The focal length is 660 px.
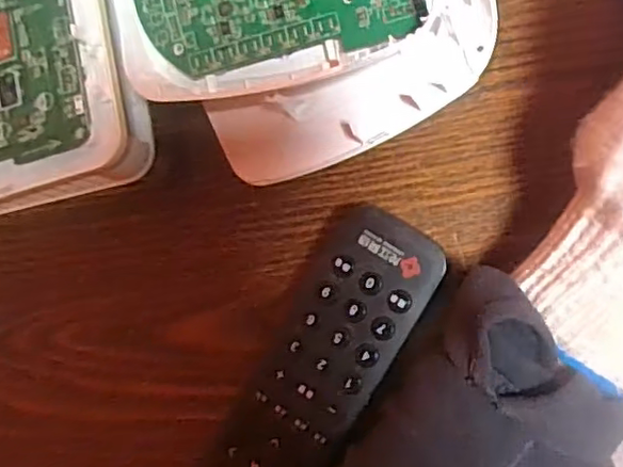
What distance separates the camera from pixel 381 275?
0.245 metres

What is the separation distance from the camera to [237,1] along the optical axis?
26.9cm

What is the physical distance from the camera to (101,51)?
0.271 meters

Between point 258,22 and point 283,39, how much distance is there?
1.2 centimetres

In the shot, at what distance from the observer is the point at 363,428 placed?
0.802ft

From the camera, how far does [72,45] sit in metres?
0.268

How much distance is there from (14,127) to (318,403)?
0.517ft

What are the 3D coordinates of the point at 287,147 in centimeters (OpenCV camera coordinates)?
(-0.9, -3.6, 27.9)

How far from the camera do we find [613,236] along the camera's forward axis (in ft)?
0.613

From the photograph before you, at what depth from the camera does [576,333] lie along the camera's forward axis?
19.6 centimetres

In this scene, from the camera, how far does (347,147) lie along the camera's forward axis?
0.273 metres

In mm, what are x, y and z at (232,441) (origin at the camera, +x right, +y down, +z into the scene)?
(-29, 81, 262)

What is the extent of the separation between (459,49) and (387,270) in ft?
0.302

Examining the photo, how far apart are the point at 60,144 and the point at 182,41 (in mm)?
63

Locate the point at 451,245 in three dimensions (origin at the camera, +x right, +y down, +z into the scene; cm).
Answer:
(5.8, 0.5, 26.1)

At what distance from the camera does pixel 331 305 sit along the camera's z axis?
0.250m

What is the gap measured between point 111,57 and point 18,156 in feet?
0.170
